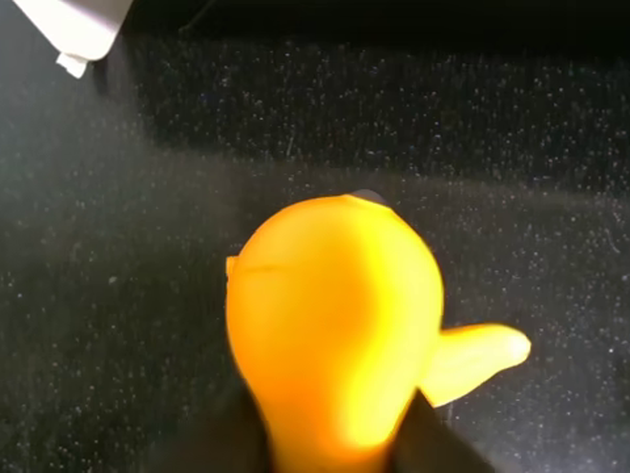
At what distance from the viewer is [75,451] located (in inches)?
7.58

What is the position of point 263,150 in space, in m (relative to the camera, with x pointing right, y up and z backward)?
(-0.030, 0.050, -0.248)

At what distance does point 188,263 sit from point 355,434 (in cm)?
17.6

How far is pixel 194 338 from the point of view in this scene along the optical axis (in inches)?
8.17

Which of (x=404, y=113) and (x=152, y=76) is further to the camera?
(x=152, y=76)

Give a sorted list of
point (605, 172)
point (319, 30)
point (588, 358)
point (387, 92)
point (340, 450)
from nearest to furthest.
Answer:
point (340, 450) → point (588, 358) → point (605, 172) → point (387, 92) → point (319, 30)

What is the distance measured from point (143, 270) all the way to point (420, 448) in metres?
0.196

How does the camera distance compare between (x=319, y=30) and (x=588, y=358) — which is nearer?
(x=588, y=358)

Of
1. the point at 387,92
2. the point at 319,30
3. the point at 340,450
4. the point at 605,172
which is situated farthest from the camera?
the point at 319,30

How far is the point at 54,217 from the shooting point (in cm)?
24.8

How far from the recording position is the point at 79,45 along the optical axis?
28.1 centimetres

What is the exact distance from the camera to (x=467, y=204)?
8.59 inches

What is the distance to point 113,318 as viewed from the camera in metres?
0.217

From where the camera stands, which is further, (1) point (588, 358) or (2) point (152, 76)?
(2) point (152, 76)

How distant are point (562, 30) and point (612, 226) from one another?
127 millimetres

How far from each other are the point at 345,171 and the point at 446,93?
0.249 feet

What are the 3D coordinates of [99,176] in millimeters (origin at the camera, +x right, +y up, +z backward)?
(-131, 36, -256)

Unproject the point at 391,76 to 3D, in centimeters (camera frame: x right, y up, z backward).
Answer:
(4.6, 9.6, -25.6)

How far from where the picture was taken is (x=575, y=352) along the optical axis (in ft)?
0.604

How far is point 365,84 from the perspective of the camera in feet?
0.842

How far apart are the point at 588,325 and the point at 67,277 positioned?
10.25 inches

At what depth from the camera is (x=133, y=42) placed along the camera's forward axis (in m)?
0.299

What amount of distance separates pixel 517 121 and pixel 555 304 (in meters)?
0.101
